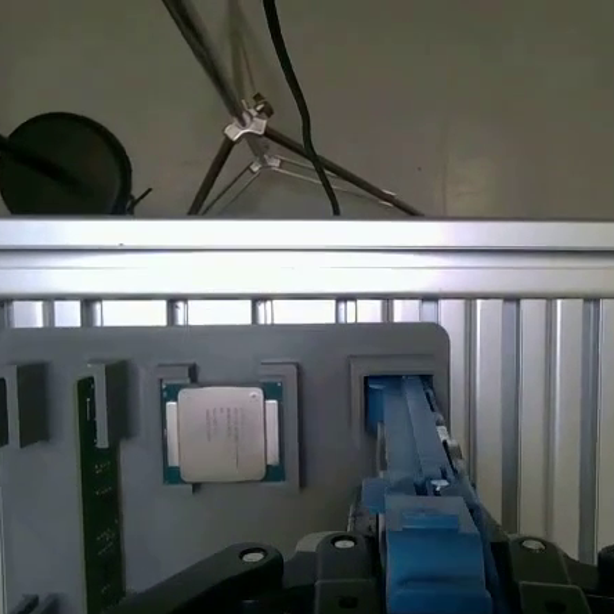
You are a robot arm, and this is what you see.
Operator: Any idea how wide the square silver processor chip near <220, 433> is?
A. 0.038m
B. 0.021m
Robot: A
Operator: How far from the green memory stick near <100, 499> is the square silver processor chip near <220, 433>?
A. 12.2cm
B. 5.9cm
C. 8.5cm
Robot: B
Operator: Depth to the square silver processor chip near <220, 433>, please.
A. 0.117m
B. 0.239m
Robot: B
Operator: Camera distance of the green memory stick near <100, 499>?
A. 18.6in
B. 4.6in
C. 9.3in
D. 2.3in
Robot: C
